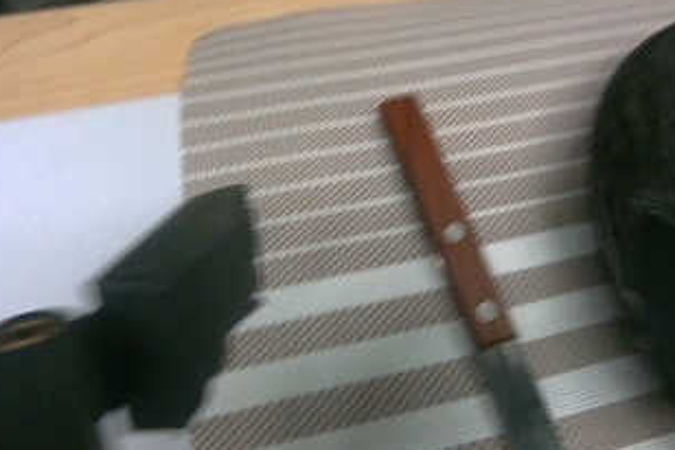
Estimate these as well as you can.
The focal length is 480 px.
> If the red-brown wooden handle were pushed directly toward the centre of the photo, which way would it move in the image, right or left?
left
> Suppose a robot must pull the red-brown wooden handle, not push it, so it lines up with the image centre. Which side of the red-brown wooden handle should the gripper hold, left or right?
left
